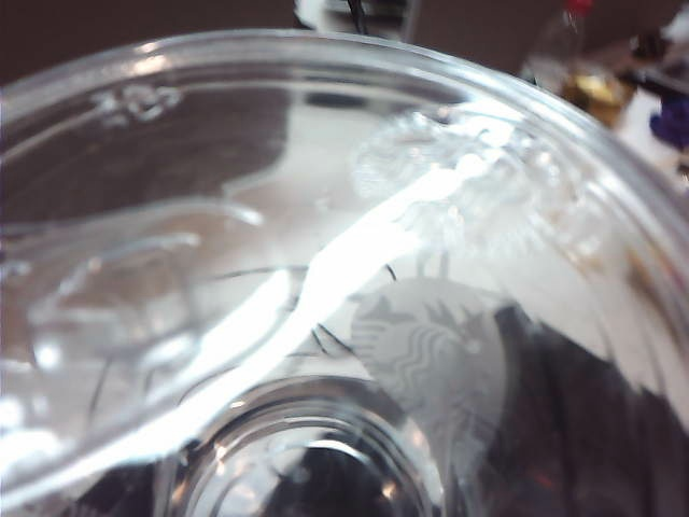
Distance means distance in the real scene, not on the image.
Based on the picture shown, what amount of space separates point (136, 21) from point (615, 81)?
0.839m

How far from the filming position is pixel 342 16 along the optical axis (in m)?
1.209

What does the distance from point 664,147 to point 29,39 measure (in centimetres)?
94.0

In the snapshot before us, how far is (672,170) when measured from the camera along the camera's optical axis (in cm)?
80.7

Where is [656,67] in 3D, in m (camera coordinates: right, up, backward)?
(0.707, 0.450, -1.146)

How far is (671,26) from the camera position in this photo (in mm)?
1342

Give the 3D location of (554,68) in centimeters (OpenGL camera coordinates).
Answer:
(28.7, 27.3, -70.1)

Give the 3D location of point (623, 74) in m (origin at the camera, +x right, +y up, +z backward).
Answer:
(0.617, 0.423, -1.121)

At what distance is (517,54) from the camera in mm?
756

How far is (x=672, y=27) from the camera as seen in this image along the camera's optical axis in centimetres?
135.4

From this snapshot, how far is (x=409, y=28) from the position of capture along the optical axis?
656 mm

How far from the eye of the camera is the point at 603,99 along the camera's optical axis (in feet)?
2.861

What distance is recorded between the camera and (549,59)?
71.1cm

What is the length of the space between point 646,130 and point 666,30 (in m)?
0.647

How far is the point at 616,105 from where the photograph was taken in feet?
2.844

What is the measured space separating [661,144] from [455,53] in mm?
437

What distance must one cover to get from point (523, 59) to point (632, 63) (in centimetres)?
60.8
